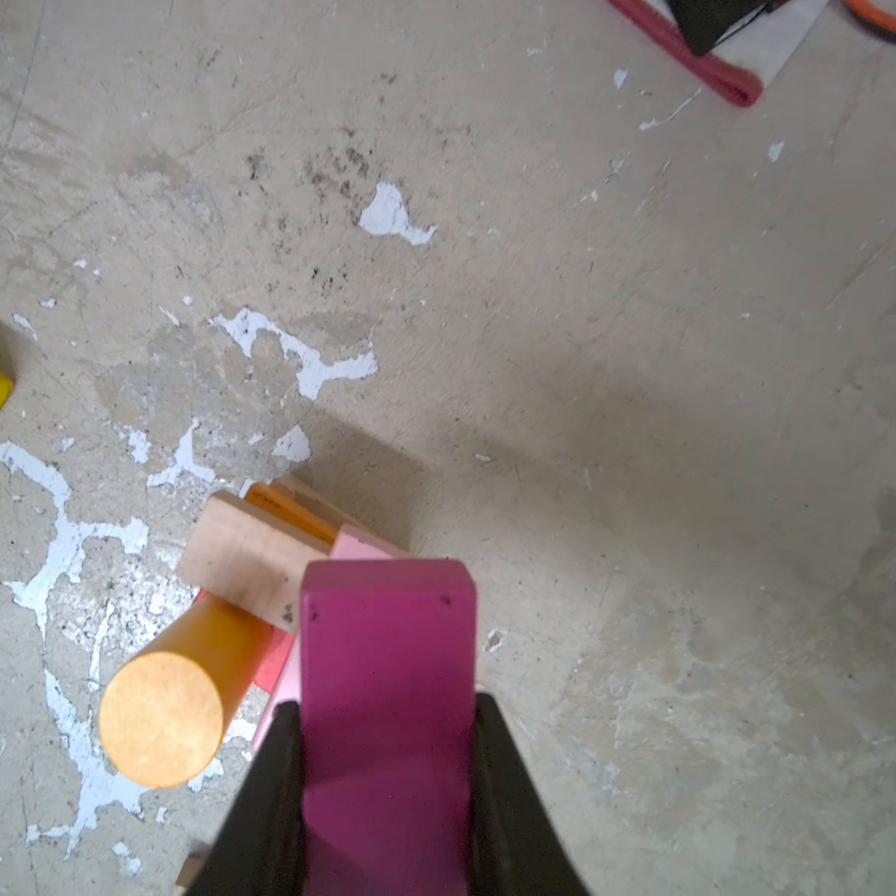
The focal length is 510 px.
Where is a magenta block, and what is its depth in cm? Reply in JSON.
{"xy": [387, 636], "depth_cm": 8.1}
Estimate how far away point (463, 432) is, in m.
0.208
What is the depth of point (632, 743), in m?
0.207
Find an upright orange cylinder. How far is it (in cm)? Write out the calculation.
Pixel: (166, 718)
Endpoints: (124, 664), (231, 718)
Apparent size = √((231 - 124)² + (718 - 664)²) = 120 px
Actual size ≈ 2.7 cm
Distance from the camera = focal length × actual size / apparent size = 510 × 2.7 / 120 = 11.5 cm
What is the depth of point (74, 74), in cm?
20.8
